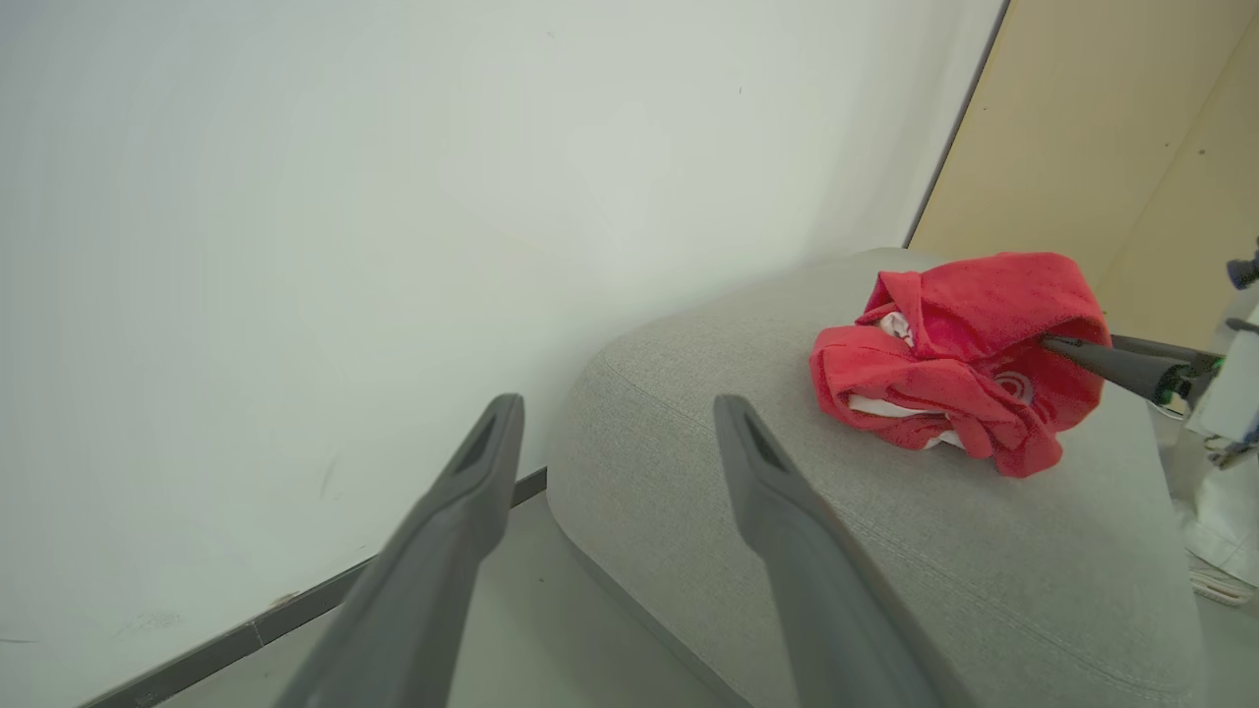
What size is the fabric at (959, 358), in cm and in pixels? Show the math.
Actual span ~ 13.7 cm
Edge pixels: (937, 440), (987, 258)
Span in pixels = sqrt((987 - 937)**2 + (440 - 258)**2) = 189 px
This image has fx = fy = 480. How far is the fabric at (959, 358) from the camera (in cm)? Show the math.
Depth = focal length * actual span / span in pixels = 480 * 13.7 / 189 = 34.8 cm
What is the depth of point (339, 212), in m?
0.362
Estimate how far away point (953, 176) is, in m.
1.520
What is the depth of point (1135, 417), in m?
0.504
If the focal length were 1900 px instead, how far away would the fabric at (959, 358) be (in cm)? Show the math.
Depth = focal length * actual span / span in pixels = 1900 * 13.7 / 189 = 137.7 cm
